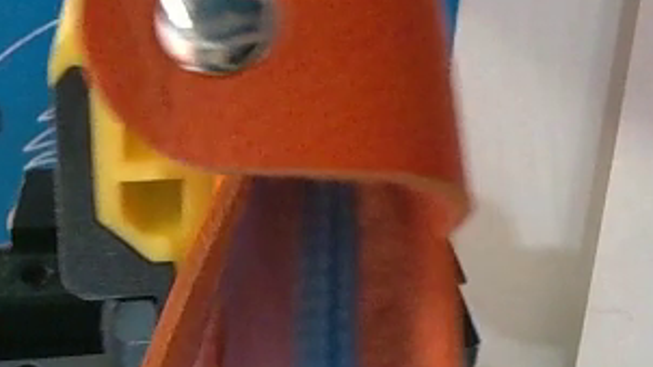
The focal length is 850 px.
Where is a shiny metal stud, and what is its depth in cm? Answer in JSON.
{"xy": [215, 16], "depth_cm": 7.2}
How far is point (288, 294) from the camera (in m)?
0.089
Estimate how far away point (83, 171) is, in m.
0.139
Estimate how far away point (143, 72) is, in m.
0.073
